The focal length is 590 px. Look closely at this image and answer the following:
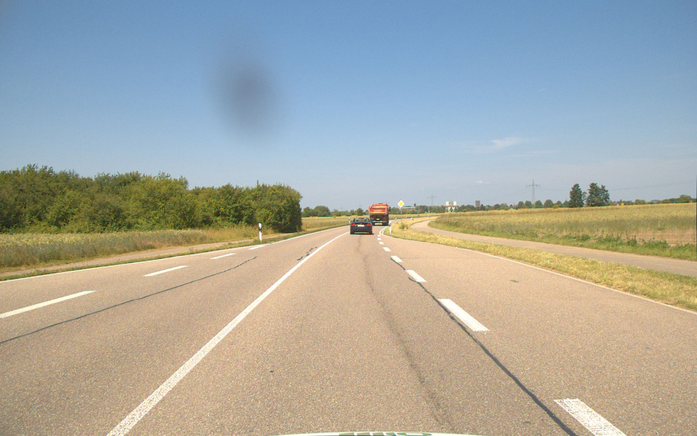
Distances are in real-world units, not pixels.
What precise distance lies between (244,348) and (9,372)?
7.68ft

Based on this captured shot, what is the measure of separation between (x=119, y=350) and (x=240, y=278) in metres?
7.54

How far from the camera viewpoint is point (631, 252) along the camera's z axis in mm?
23093

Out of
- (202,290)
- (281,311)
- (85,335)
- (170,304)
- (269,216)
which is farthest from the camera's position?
(269,216)

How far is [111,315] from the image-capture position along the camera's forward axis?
8.93m

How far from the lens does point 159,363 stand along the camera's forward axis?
20.1 ft

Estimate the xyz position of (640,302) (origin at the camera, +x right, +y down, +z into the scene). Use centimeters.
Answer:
(517, 152, 1056)

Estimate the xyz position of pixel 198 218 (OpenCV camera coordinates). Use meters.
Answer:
(-15.11, 0.38, 56.93)

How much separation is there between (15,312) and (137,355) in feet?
13.0

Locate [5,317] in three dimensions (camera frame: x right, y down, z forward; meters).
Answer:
(-5.18, 1.46, 8.70)

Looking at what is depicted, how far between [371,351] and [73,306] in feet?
18.7

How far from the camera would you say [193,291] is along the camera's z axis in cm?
1164

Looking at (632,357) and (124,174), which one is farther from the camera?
(124,174)

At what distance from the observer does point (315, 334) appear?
7527 millimetres

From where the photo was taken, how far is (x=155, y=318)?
28.6 ft

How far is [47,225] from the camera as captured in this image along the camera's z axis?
5273 cm

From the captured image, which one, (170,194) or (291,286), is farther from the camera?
(170,194)

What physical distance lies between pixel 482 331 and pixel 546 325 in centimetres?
114

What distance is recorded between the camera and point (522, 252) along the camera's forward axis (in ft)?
81.4

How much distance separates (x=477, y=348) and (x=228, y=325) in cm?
346

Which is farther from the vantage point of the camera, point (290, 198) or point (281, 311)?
point (290, 198)

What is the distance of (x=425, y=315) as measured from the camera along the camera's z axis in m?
9.08

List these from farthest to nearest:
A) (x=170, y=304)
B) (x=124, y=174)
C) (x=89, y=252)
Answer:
1. (x=124, y=174)
2. (x=89, y=252)
3. (x=170, y=304)
